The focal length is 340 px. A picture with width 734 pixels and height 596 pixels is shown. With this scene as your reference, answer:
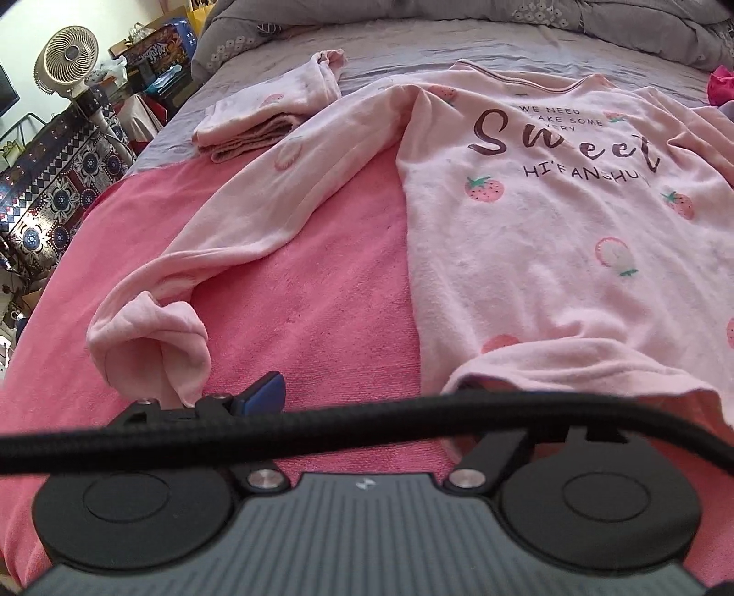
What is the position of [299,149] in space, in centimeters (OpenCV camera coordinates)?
(-5.5, -11.8, 25.0)

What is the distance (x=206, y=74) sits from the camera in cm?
68.2

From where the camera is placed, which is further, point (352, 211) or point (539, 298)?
point (352, 211)

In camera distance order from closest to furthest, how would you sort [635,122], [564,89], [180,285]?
1. [180,285]
2. [635,122]
3. [564,89]

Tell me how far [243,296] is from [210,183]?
18.4cm

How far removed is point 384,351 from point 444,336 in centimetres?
3.4

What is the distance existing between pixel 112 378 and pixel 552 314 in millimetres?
252

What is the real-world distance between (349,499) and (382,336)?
0.139 metres

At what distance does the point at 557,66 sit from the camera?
1.287 ft

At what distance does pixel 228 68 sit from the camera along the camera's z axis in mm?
619

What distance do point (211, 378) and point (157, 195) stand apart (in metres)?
0.265

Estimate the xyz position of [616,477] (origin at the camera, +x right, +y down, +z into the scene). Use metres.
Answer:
(0.048, 0.035, 0.047)

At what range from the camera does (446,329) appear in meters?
0.176

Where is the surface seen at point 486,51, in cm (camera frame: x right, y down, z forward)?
(19.8, -41.6, 44.3)

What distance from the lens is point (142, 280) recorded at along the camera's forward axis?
19.0 centimetres

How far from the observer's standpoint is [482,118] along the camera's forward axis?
0.270 m

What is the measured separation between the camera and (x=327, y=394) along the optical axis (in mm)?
177

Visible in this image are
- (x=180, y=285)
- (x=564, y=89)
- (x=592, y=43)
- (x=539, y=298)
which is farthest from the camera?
(x=592, y=43)

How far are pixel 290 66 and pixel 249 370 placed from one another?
0.591 meters

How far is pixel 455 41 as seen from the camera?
486mm

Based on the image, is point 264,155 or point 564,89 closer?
point 264,155

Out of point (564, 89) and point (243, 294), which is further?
point (564, 89)

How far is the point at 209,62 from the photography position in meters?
0.652
